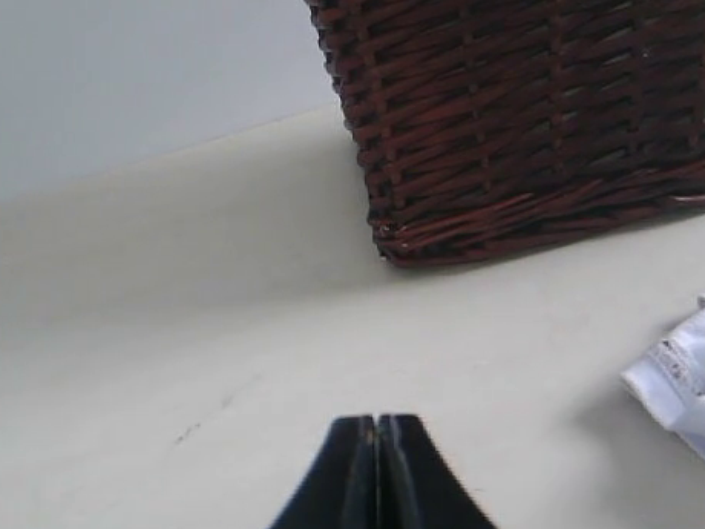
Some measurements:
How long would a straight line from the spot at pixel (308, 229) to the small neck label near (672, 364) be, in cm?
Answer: About 26.5 cm apart.
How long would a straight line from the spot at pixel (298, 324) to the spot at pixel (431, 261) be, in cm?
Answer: About 8.6 cm apart.
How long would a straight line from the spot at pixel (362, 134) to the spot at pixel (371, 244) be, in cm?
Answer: About 10.0 cm apart.
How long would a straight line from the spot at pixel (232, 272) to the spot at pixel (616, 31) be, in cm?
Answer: About 26.8 cm apart.
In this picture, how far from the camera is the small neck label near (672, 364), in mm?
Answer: I'd say 321 mm.
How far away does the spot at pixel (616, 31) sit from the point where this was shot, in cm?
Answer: Looks like 37.1 cm.
